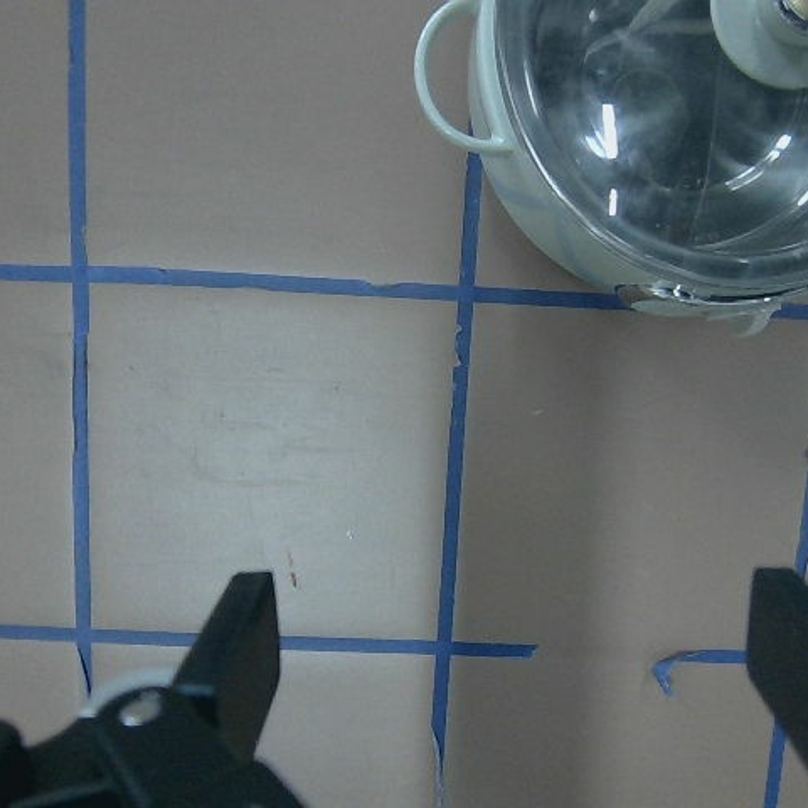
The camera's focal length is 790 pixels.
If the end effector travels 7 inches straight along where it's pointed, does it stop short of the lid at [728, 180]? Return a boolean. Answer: true
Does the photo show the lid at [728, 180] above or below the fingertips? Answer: above
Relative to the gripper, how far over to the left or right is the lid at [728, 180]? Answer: right 13.5 centimeters
